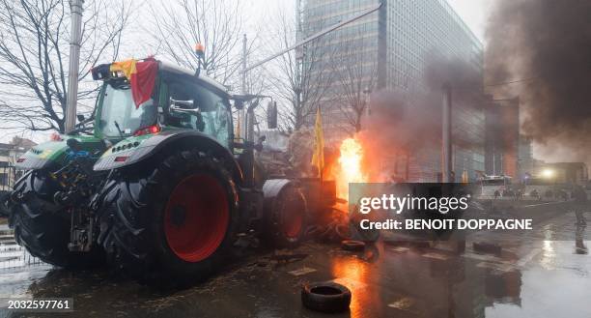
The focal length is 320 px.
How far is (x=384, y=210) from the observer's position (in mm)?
9164

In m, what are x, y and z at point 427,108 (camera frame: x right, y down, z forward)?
(4.99, -1.90, 12.17)

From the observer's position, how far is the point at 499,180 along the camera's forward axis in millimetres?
23438

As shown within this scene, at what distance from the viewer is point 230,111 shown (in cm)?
598

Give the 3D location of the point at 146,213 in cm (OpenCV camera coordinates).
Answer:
(-167, 60, 359)

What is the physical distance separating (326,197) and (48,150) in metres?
5.83

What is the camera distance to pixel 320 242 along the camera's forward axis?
7.72m

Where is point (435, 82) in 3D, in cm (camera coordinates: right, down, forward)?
(496, -271, 1142)

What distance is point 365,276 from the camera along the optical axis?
201 inches

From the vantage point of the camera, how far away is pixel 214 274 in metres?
4.87

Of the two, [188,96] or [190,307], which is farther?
[188,96]

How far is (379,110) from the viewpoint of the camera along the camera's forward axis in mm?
14297

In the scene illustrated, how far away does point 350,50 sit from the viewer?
1872cm

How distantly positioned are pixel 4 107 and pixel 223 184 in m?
11.2

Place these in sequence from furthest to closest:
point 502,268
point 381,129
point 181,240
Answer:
point 381,129
point 502,268
point 181,240

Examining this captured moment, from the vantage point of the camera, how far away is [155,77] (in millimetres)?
4621

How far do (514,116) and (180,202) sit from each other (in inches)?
404

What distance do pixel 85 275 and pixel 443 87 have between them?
10.8 metres

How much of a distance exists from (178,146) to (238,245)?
3081 millimetres

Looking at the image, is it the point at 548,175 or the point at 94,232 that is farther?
the point at 548,175

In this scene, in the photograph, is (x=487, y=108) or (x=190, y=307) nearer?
(x=190, y=307)

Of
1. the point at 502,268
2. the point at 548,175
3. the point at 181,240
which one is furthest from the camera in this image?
the point at 548,175

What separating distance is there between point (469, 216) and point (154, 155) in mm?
11349
